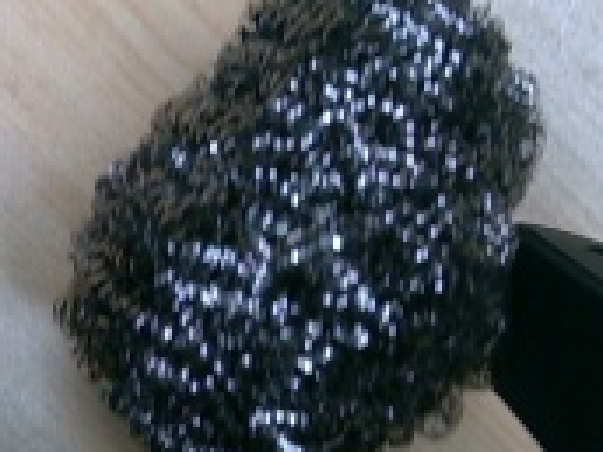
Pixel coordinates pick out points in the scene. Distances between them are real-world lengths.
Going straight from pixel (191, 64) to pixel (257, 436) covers 6cm.
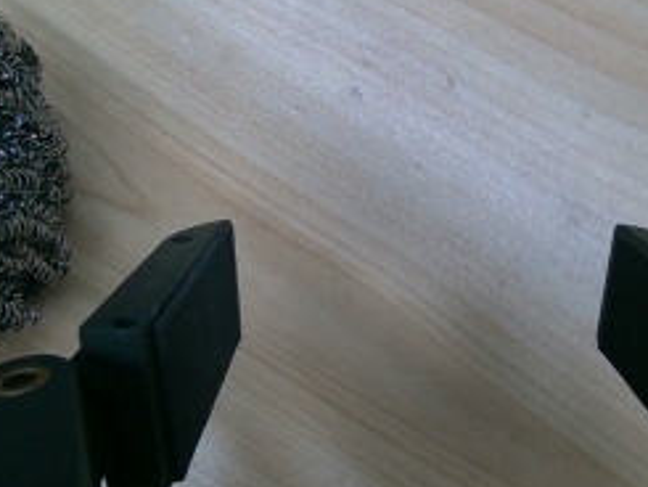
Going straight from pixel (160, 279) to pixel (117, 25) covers 8cm.
